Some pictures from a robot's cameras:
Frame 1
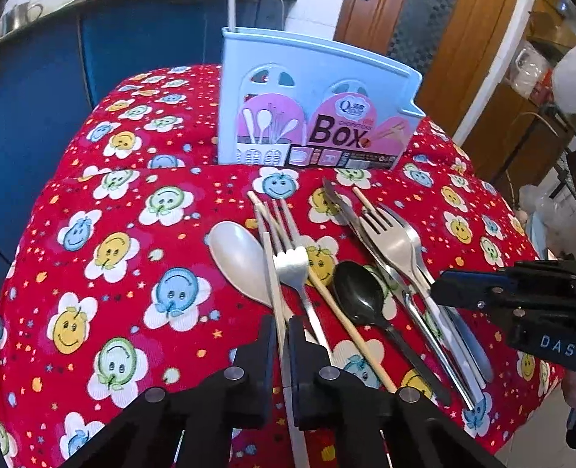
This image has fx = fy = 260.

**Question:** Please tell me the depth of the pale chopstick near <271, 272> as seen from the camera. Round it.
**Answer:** 14 cm or so.

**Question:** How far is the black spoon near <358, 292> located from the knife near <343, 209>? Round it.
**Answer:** About 7 cm apart.

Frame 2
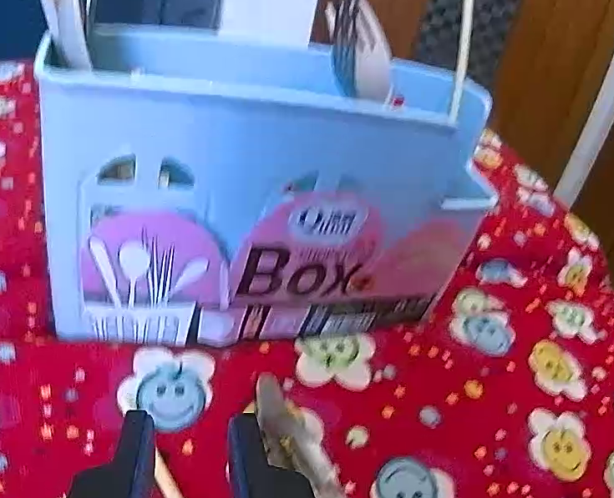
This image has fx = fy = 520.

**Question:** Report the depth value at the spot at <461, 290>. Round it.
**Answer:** Estimated at 31 cm.

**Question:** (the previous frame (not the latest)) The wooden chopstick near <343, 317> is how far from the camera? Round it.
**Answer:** The camera is 14 cm from the wooden chopstick near <343, 317>.

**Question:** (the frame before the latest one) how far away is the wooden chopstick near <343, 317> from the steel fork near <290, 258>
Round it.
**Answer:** About 5 cm apart.

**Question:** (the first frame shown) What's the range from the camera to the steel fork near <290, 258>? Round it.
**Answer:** It's 15 cm away.

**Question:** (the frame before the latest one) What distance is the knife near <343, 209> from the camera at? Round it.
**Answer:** That's 19 cm.

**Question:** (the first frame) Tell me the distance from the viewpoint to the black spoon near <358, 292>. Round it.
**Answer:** It's about 14 cm away.

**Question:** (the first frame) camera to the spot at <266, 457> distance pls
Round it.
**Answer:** 9 cm.

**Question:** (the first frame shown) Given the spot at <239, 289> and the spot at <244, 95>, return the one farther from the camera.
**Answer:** The spot at <244, 95> is farther.

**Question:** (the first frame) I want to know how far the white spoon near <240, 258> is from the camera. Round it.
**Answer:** 15 cm.

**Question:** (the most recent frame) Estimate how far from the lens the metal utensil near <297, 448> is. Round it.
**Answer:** It's roughly 18 cm from the lens.

